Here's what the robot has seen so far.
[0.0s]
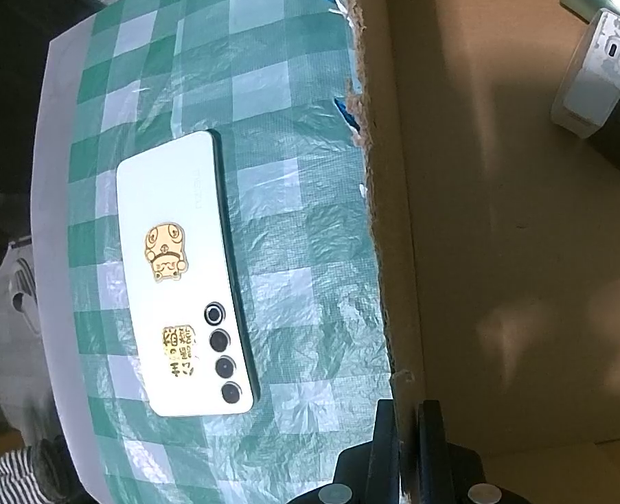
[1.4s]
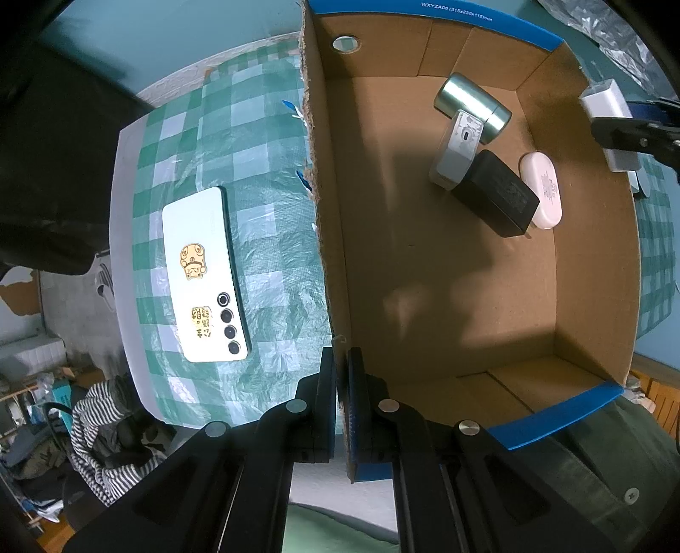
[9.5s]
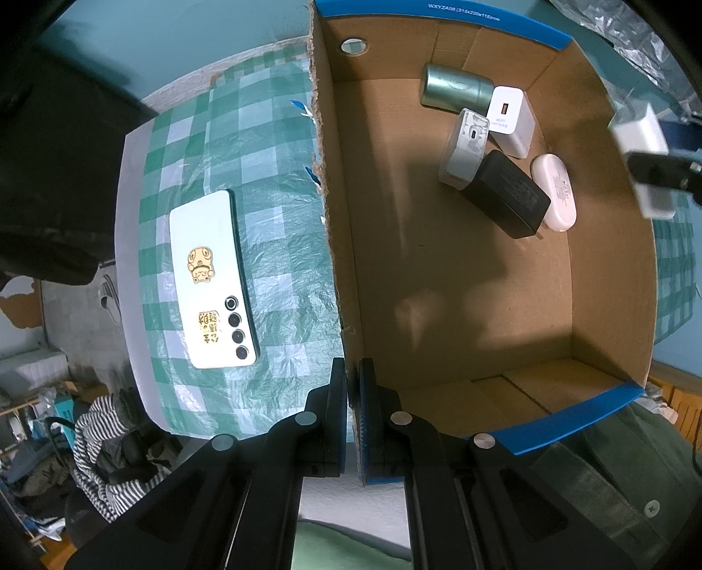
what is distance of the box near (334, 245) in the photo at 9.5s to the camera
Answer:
Estimated at 0.104 m.
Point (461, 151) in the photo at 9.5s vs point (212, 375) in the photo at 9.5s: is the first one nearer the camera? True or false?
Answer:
true
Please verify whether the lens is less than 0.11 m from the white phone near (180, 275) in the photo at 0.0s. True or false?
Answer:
false
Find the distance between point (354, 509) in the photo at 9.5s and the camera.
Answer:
That's 0.507 m.
